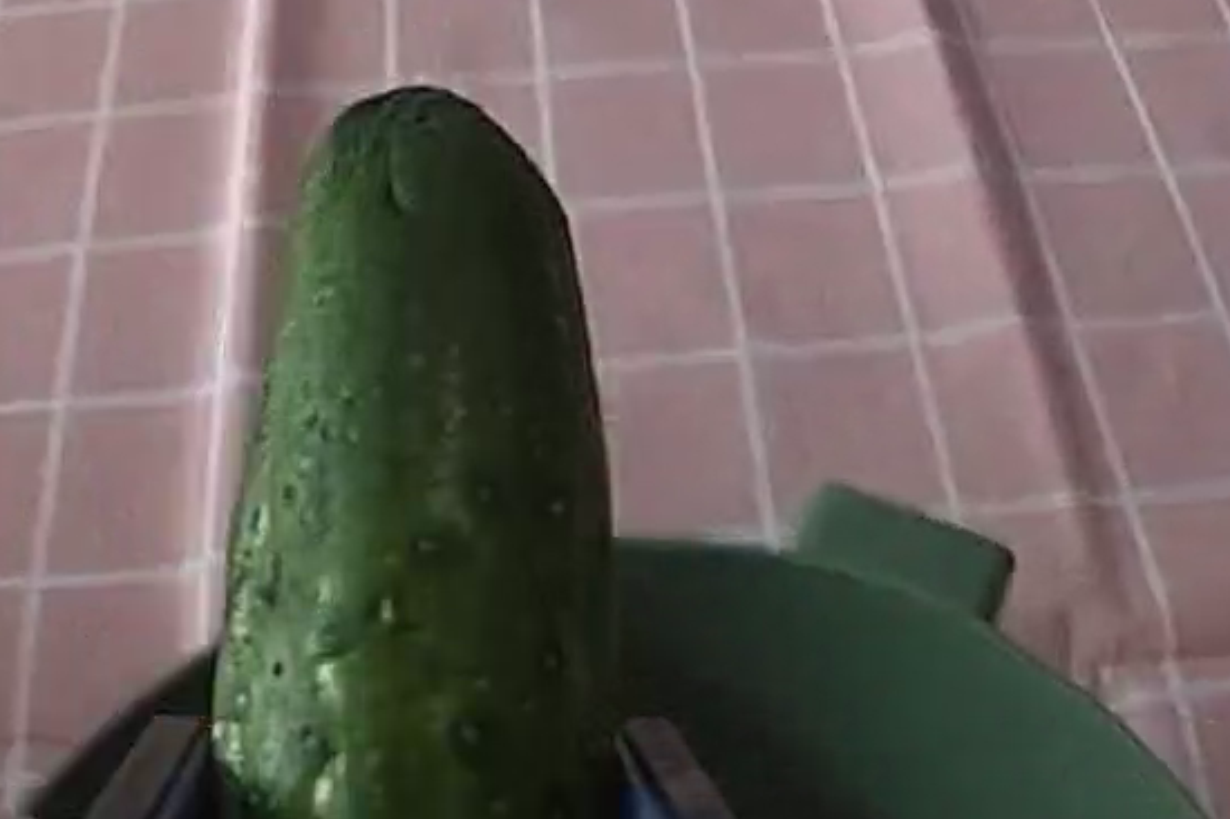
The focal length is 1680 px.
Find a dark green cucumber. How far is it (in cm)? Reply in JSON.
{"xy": [421, 513], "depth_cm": 13.1}
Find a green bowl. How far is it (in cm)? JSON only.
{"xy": [1003, 714], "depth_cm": 22.7}
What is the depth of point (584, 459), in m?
0.14
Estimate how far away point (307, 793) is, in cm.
12.1
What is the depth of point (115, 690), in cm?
32.3
